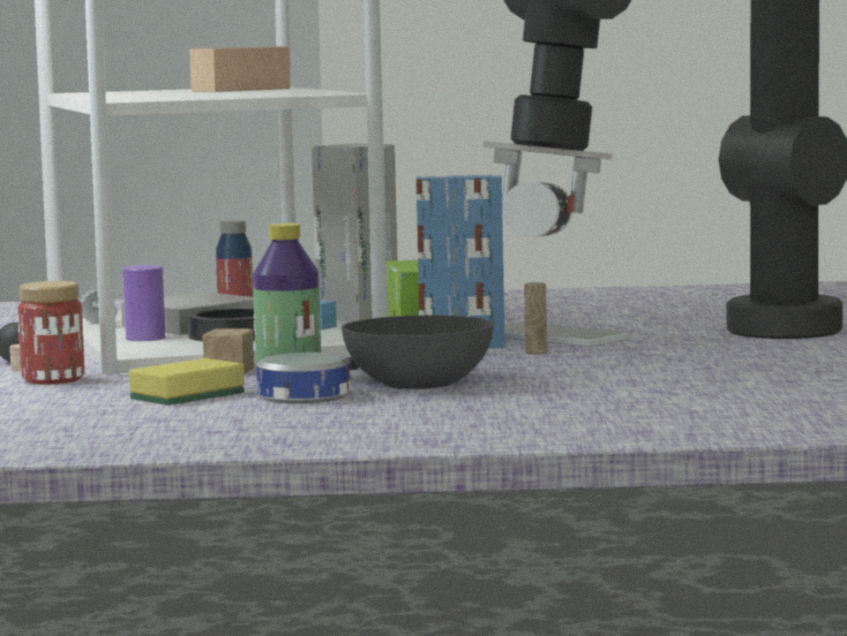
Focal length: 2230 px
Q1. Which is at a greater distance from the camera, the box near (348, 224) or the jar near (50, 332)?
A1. The box

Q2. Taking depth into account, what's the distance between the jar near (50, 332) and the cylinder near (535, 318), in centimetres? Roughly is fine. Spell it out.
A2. Forty-nine centimetres

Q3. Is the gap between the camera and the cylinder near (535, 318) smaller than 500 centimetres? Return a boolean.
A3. True

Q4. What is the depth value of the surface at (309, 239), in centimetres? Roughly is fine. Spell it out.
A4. Seven hundred eighty-seven centimetres

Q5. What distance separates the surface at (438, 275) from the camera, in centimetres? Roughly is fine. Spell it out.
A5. Two hundred thirty-one centimetres

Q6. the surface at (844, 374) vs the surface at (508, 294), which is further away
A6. The surface at (508, 294)

